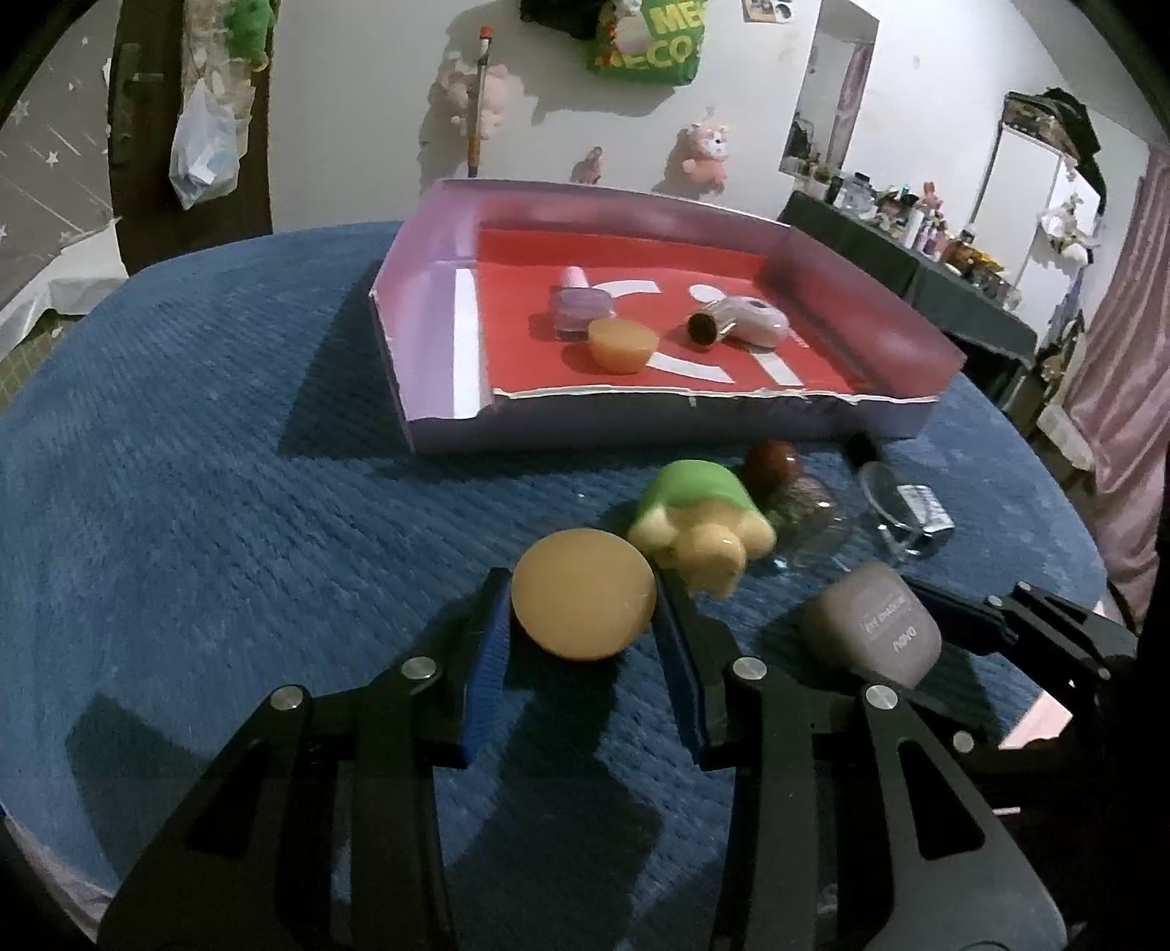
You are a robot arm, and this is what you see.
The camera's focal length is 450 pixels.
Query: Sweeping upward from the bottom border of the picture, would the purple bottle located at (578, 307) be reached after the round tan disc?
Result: yes
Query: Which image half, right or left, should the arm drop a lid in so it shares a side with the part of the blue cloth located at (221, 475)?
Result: left
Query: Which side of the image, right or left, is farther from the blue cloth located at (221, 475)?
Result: right
